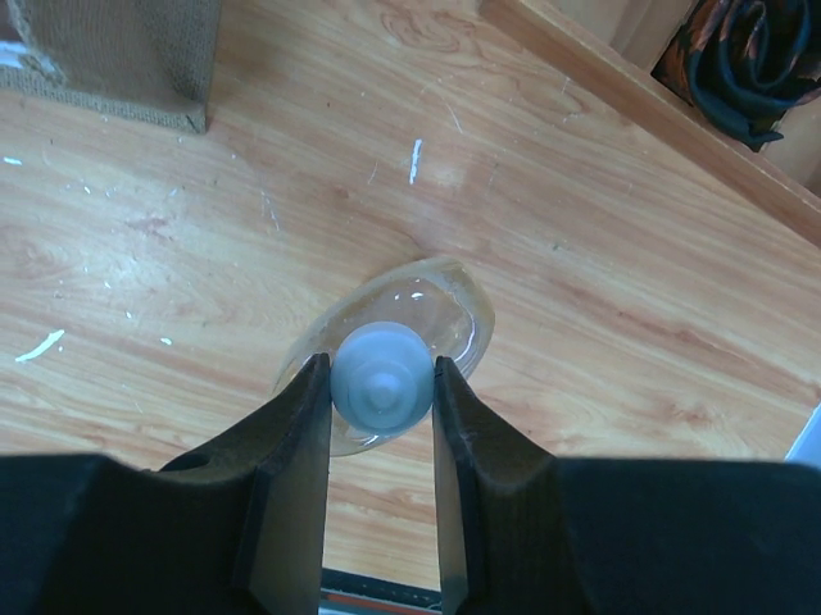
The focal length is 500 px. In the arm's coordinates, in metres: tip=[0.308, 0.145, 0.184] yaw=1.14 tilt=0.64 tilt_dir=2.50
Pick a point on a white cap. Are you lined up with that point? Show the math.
White cap: at (382, 364)
Going straight down, the gripper lands at: (385, 369)
Gap right in the picture: about -0.002 m
Gap up in the picture: about 0.008 m
Picture right, in the arm's axes = (cos(yaw), sin(yaw)) = (cos(1.14), sin(1.14)) = (0.418, 0.909)
Picture up, in the arm's axes = (-sin(yaw), cos(yaw)) = (-0.909, 0.418)
Move = gap right * picture right + gap up * picture up = -0.002 * (0.418, 0.909) + 0.008 * (-0.909, 0.418) = (-0.008, 0.002) m
New position = tip + move = (0.308, 0.145) + (-0.008, 0.002) = (0.300, 0.147) m
Length of the move = sqrt((-0.008)^2 + 0.002^2) = 0.008 m
Lined up (within 0.02 m)? 0.008 < 0.02, so yes
